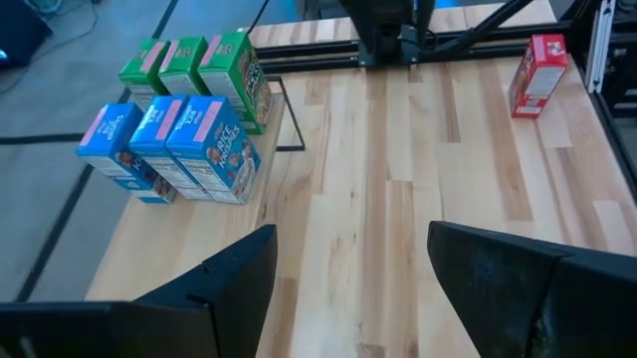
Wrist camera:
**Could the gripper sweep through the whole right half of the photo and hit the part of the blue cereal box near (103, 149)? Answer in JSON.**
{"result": "no"}

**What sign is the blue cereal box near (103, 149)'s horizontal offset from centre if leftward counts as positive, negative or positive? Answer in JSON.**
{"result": "positive"}

